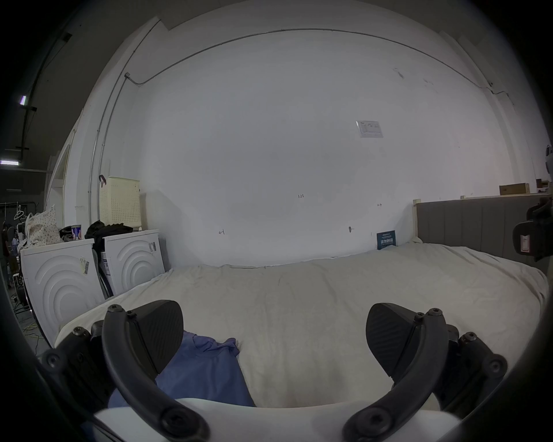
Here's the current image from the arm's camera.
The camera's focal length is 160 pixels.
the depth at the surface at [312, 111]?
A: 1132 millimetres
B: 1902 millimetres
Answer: A
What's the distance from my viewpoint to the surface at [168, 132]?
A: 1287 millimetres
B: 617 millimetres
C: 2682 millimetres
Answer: A
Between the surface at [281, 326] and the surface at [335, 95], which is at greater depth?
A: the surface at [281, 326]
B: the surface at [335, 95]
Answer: B
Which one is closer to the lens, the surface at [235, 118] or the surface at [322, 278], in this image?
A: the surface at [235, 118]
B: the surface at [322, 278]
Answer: B
